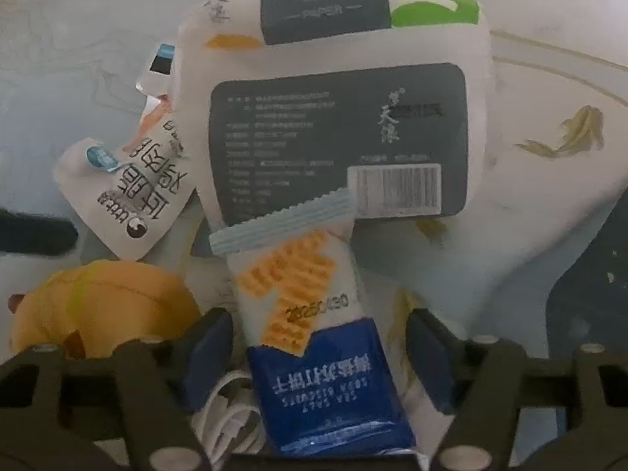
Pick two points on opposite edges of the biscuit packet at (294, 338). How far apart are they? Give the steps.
Physical span ≈ 4.0 cm
Opposite edges: (247, 350), (372, 319)
Span in the image = √((372 - 247)² + (350 - 319)²) = 129 px
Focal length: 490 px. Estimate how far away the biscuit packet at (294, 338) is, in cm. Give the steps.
Depth = focal length × physical span / span in the image = 490 × 4.0 / 129 = 15.2 cm
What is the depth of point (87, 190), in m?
0.205
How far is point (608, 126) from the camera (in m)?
0.208
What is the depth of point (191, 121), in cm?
17.8
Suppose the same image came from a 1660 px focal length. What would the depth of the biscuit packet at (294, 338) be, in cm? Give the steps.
Depth = focal length × physical span / span in the image = 1660 × 4.0 / 129 = 51.5 cm
